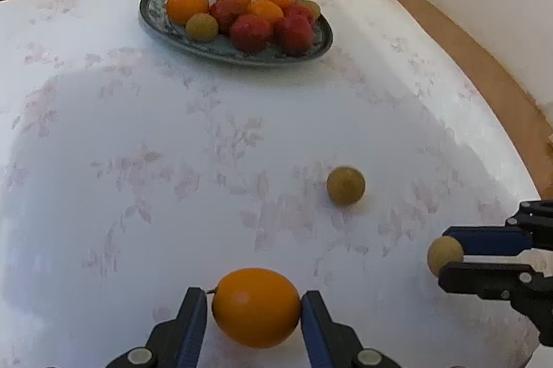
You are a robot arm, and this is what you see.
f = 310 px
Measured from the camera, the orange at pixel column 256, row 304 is 4.3 inches away.
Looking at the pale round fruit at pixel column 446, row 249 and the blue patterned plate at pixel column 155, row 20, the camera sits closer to the pale round fruit.
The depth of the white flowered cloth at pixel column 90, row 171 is 6.2 inches.
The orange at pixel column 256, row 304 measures 1.3 inches across.
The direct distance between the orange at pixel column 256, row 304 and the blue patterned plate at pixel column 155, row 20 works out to 9.2 inches.
